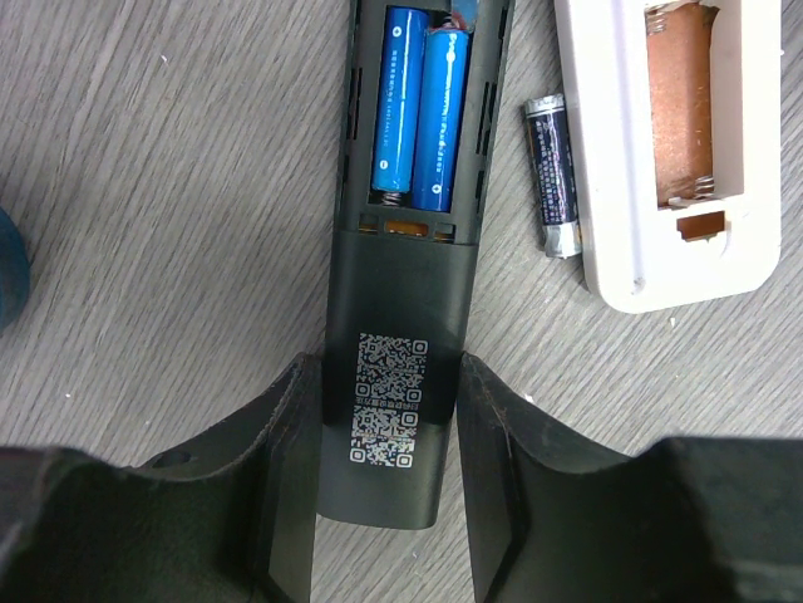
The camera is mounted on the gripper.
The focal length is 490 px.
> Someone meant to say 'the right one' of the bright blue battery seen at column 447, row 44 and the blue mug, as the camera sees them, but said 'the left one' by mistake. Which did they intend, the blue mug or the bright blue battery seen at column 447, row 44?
The bright blue battery.
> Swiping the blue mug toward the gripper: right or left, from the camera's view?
Right.
